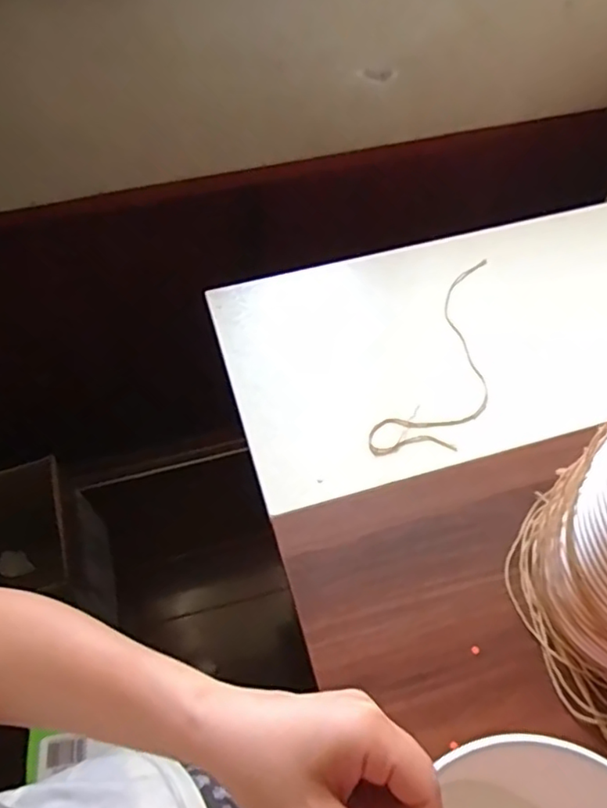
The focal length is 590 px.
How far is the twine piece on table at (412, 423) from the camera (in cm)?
59.7
